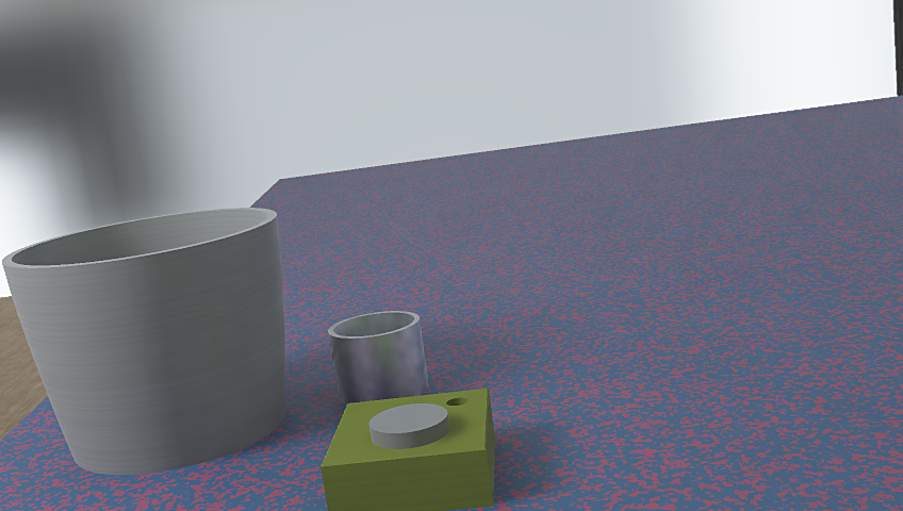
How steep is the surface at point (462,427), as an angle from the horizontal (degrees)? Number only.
0

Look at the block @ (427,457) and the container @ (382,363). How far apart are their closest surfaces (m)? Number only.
0.05

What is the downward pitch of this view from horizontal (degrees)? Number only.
12

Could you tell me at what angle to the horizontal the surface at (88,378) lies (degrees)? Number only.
83

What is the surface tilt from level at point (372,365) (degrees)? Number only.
90

